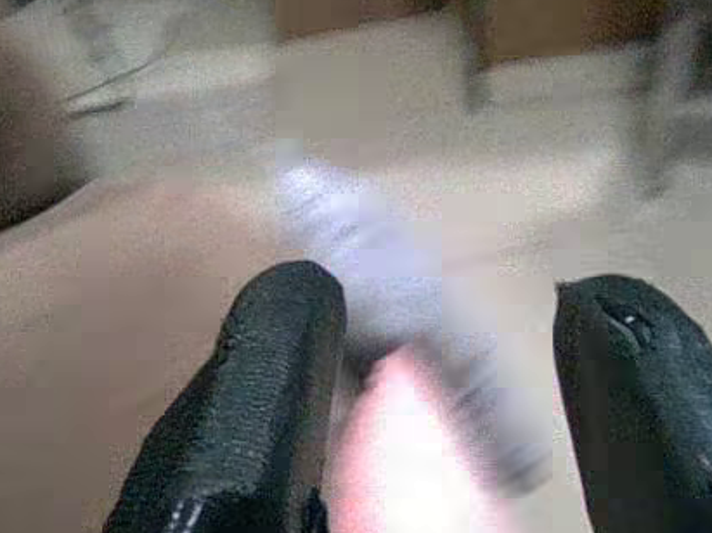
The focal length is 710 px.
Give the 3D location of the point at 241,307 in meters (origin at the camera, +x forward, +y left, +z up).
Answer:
(0.086, 0.014, -0.005)

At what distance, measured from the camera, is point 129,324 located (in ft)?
1.692

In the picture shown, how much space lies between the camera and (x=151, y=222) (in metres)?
0.645

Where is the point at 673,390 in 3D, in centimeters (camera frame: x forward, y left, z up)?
(6.6, -3.0, -1.2)

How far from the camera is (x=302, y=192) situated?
66.6 cm

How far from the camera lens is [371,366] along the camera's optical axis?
0.554 meters

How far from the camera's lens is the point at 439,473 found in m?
0.442

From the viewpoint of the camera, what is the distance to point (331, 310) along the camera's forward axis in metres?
0.094

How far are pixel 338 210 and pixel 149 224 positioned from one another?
16.9cm

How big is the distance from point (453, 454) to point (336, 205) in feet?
0.869

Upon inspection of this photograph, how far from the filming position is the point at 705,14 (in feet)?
3.045

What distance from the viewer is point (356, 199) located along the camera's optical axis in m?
0.655

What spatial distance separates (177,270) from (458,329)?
0.809 feet

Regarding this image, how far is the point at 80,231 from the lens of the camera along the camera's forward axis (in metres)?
0.649

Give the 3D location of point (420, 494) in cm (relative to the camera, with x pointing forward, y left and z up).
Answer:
(42.4, -3.9, -13.6)
